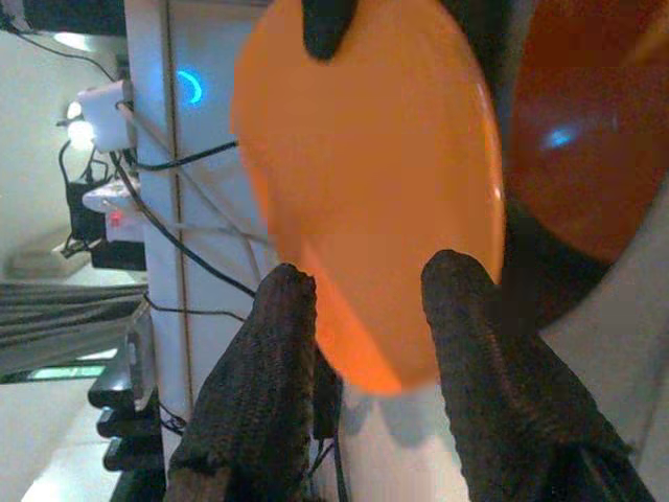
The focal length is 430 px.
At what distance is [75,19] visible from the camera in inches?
20.43

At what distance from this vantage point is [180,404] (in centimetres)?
58.2

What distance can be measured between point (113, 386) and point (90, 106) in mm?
401

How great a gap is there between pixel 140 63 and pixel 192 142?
98 mm

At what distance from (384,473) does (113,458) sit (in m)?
0.530

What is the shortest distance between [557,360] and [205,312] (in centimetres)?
53.2

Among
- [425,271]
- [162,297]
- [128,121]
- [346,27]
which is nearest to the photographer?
[425,271]

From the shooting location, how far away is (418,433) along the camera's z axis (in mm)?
275

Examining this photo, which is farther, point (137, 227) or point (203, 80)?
point (137, 227)

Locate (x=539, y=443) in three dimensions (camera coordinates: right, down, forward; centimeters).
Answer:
(2.7, 2.6, 5.6)

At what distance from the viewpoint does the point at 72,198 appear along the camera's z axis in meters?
0.534

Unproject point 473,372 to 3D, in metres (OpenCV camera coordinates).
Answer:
(0.023, 0.020, 0.070)

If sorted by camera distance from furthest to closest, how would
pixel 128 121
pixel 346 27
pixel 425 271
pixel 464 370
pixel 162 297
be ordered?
pixel 162 297
pixel 128 121
pixel 346 27
pixel 425 271
pixel 464 370

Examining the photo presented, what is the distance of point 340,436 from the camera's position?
53.3 cm

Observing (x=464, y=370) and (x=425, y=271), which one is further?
(x=425, y=271)

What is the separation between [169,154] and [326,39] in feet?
1.124

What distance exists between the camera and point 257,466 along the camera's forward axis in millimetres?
57

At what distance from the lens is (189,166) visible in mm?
493

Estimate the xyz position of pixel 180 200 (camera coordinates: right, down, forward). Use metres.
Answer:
(-0.191, -0.064, 0.508)

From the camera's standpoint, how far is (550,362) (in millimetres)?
64

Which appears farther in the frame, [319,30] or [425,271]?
[319,30]

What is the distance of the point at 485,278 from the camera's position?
0.277ft
